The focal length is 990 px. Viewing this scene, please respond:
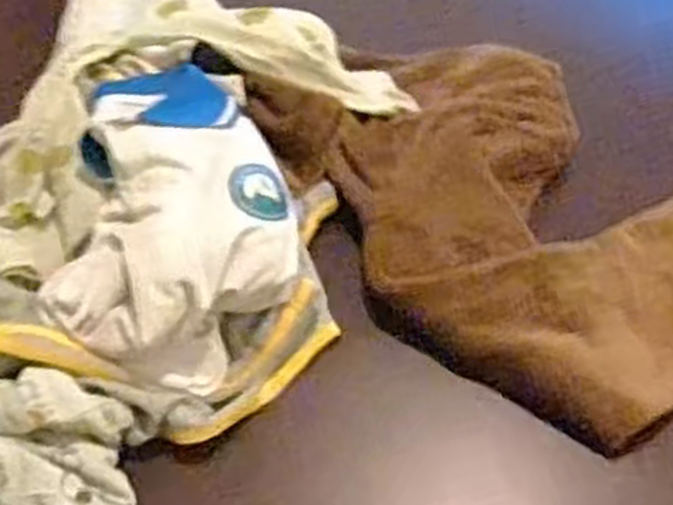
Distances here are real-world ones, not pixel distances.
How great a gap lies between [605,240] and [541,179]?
0.255ft

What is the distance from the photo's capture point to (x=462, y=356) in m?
0.80

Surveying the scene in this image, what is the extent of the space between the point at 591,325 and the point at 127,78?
433mm

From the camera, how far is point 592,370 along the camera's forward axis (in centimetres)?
75.8

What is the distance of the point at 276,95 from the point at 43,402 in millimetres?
322

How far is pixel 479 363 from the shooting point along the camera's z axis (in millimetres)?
796

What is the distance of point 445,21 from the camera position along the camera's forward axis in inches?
73.90

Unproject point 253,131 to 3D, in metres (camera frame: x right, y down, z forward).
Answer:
(-0.067, -0.099, 0.810)

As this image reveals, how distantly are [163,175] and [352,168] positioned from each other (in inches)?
6.61

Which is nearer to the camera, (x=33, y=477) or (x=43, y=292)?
(x=33, y=477)

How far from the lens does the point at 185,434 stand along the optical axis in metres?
0.74

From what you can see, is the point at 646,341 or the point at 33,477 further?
the point at 646,341

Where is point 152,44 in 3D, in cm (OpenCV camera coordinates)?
(-15.8, -17.9, 86.3)

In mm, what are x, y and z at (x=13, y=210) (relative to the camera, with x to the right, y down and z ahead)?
(-261, -34, 817)

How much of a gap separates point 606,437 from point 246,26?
0.46 meters

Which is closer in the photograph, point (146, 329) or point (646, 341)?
point (146, 329)

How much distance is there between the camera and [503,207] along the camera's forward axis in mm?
804

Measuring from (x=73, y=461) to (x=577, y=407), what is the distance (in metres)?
0.38

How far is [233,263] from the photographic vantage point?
726mm

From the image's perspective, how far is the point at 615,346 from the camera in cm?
76.2

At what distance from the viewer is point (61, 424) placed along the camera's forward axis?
0.68 meters
